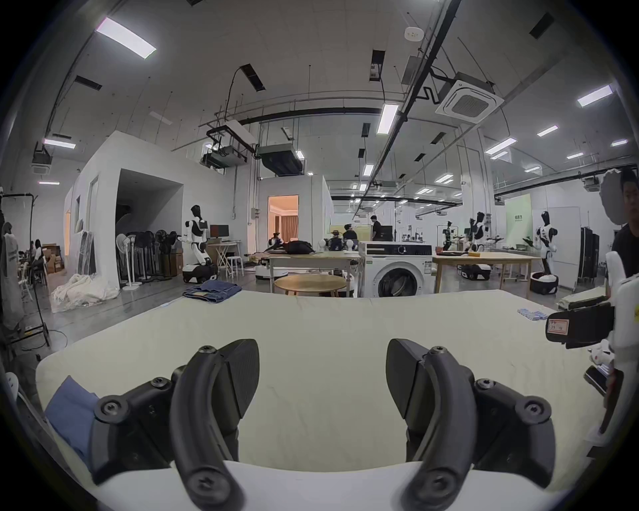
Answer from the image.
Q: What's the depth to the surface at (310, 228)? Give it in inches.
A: 253.9
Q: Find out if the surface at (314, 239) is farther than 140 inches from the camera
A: yes
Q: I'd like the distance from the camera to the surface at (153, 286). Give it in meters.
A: 2.827
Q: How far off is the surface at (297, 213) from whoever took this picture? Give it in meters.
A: 6.596
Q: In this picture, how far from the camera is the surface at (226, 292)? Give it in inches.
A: 35.8
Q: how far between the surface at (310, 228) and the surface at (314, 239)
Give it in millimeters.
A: 433
